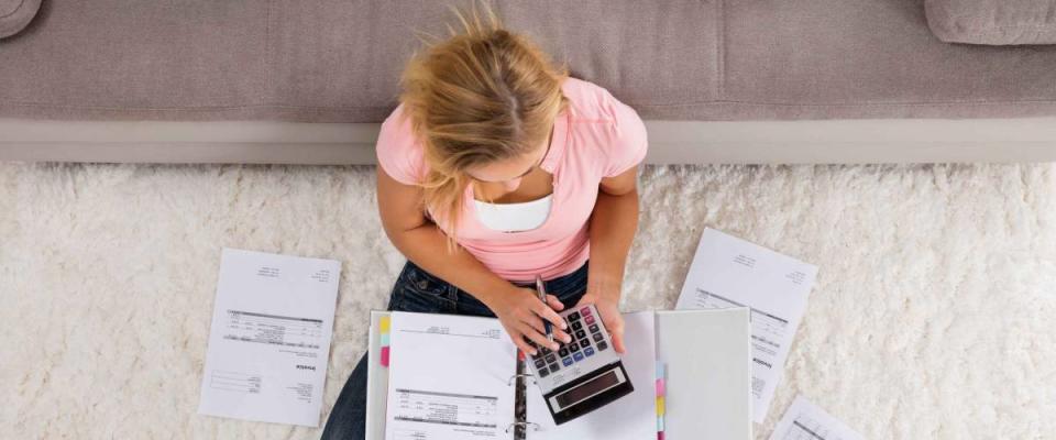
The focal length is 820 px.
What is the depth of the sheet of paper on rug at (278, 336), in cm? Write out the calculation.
Edge pixels: (280, 253), (258, 422)
Real size ≈ 35.4 cm
Size in the image = √((280 − 258)² + (422 − 253)²) = 170 px
Depth = focal length × real size / size in the image = 820 × 35.4 / 170 = 170.8 cm
